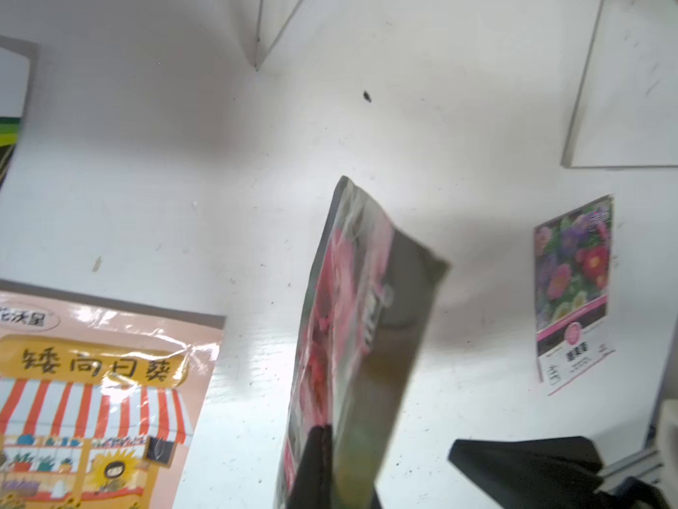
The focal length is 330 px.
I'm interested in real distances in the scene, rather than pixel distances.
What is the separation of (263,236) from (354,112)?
3.74 inches

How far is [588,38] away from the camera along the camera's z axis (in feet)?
0.942

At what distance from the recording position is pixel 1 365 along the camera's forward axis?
162mm

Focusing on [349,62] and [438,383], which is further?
[438,383]

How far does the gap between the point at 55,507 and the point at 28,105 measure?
204 millimetres

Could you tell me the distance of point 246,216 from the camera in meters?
0.197

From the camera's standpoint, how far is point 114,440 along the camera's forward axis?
192mm

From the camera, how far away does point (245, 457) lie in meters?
0.231

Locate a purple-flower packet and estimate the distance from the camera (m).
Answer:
(573, 290), 0.352 m

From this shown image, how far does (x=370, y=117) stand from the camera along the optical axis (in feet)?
0.713

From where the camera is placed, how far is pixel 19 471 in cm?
17.5

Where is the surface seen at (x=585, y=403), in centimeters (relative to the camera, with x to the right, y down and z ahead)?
(30.0, 17.0, 40.8)

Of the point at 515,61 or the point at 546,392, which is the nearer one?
the point at 515,61

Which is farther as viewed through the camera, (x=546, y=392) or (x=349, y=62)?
(x=546, y=392)

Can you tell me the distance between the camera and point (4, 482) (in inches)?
6.82

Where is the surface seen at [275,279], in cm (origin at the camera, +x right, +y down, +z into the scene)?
(-4.2, 1.5, 21.3)

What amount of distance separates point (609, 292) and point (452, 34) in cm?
33.2

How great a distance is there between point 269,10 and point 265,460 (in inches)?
10.72
